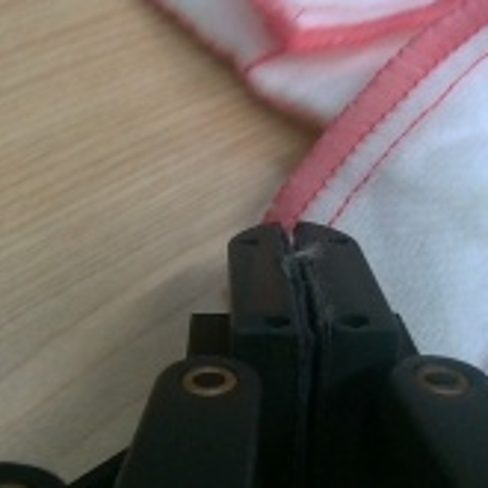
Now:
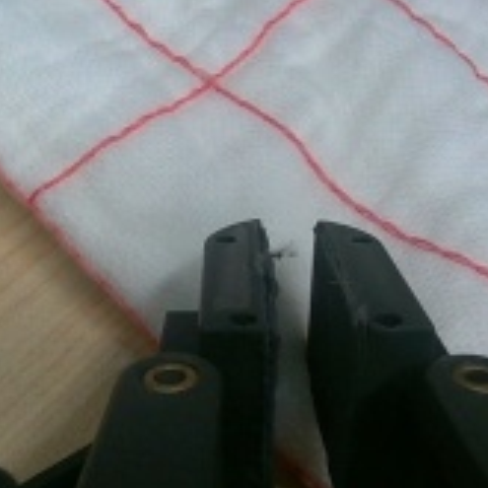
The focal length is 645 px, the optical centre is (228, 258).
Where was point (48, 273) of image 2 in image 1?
out of view
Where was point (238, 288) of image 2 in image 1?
on the gripper
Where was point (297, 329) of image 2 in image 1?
moved
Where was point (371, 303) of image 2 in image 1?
on the gripper
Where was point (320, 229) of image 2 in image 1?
on the gripper
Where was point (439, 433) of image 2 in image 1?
on the gripper
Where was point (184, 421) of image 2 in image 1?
on the gripper
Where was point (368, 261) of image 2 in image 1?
on the gripper
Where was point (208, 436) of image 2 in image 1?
on the gripper
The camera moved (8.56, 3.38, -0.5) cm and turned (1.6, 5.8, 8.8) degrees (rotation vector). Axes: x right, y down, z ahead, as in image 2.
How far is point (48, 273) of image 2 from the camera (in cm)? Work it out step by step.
Match in image 1: out of view, so can't triangulate
Estimated depth ≈ 11.6 cm
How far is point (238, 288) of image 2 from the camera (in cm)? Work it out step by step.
Match in image 1: it moves with the camera, so can't triangulate
Estimated depth ≈ 8.1 cm
